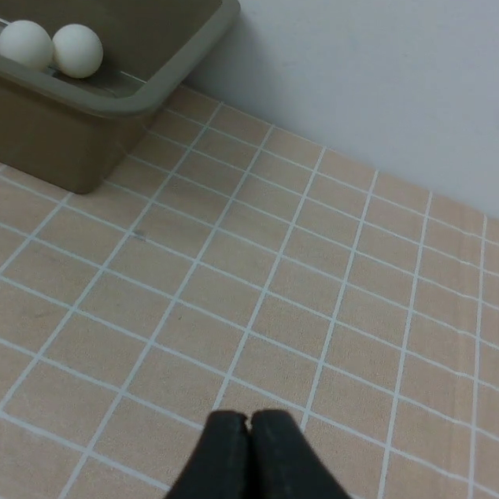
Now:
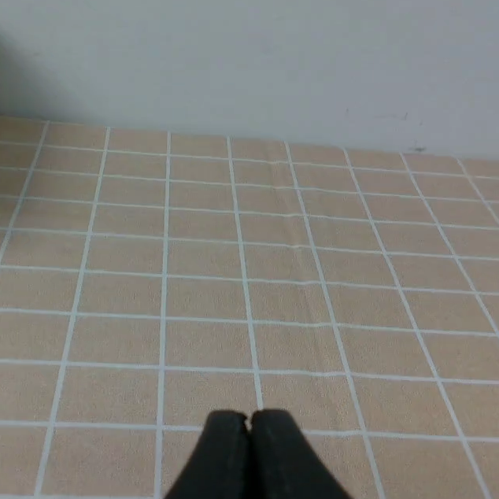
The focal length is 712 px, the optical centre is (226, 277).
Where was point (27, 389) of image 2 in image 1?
[194, 389]
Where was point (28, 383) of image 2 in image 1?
[196, 385]
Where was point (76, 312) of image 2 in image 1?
[250, 330]
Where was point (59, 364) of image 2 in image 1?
[224, 376]
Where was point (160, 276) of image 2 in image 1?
[329, 319]
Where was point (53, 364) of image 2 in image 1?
[220, 373]
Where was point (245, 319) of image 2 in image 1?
[392, 390]
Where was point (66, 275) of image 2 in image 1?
[250, 290]
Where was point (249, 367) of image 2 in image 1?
[383, 442]
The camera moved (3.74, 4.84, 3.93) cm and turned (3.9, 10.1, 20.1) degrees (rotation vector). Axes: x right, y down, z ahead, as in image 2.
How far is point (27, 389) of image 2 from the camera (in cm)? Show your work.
Same point in image 1: (194, 389)
Lens distortion: small
Corrected for the turn = (194, 389) rotated by (-3.9, -10.1, -20.1) degrees = (118, 468)
Parallax in x = 118 − 27 = 91 px
Pixels from centre = 118 − 226 = -108 px
Depth = (focal length × move right − pixels from centre × move ahead) / parallax = (712 × 3.74 − (-108) × 3.93) / 91 = (2662.88 − (-424.44)) / 91 = 3087.32 / 91 = 33.9 cm
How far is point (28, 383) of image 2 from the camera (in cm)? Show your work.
Same point in image 1: (196, 385)
Lens distortion: small
Corrected for the turn = (196, 385) rotated by (-3.9, -10.1, -20.1) degrees = (119, 463)
Parallax in x = 119 − 28 = 91 px
Pixels from centre = 119 − 226 = -107 px
Depth = (focal length × move right − pixels from centre × move ahead) / parallax = (712 × 3.74 − (-107) × 3.93) / 91 = (2662.88 − (-420.51)) / 91 = 3083.39 / 91 = 33.9 cm
